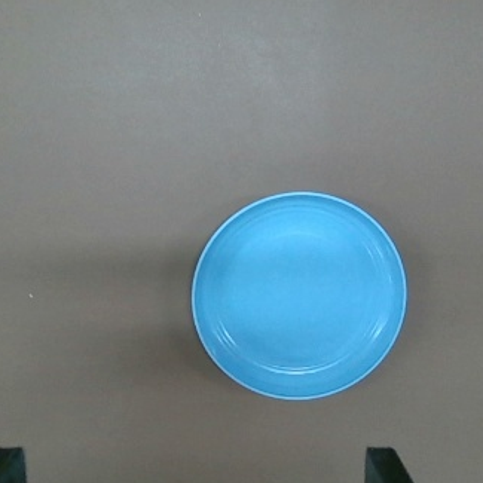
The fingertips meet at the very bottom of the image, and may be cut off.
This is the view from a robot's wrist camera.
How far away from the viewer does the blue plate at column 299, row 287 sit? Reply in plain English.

It's roughly 54.3 centimetres from the lens.

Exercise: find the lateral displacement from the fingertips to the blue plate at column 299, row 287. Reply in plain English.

For the blue plate at column 299, row 287: 7.2 centimetres right.

